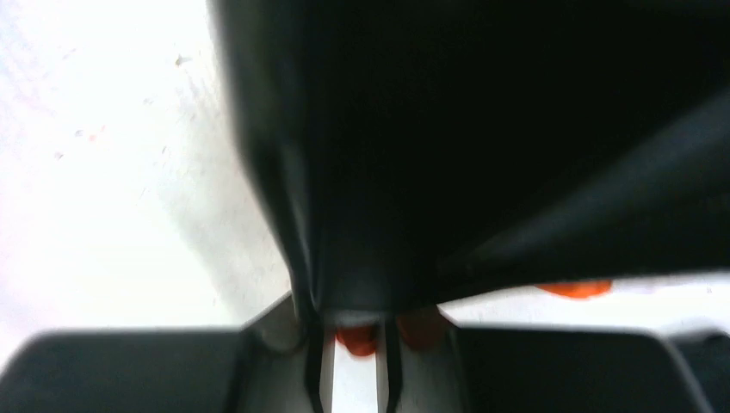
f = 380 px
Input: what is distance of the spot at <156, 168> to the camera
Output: About 13.2 centimeters.
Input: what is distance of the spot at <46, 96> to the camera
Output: About 11.7 centimeters.
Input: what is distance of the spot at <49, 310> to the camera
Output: About 15.5 centimeters.
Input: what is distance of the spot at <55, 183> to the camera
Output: About 13.0 centimeters.
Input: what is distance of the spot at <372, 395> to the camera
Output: About 21.0 centimeters.
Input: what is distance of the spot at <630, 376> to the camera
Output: About 3.0 centimeters.
